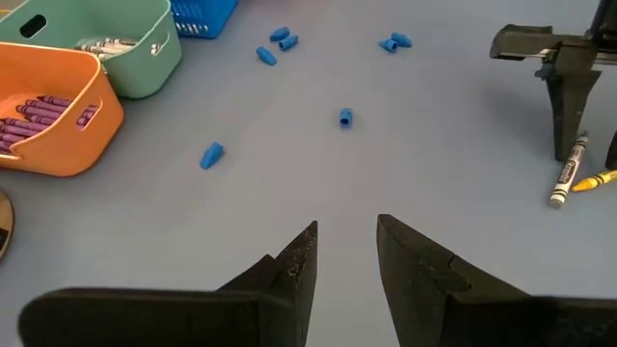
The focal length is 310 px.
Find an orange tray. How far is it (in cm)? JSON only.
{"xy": [83, 145], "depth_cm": 25.5}
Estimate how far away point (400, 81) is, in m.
0.32
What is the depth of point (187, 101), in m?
0.32
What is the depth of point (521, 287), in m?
0.21
